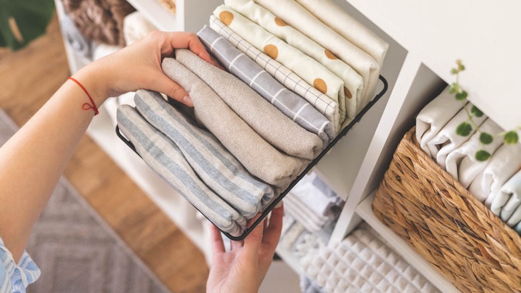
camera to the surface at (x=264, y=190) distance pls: 1.001m from the camera.
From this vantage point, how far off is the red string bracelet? That's 1.133m.
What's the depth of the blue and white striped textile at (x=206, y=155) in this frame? Maybe 1.027m.
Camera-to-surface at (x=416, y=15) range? The depth is 0.953m.
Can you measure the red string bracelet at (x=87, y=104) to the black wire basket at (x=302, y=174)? It's about 0.310m.
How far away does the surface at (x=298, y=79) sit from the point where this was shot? Maybe 1.043m.
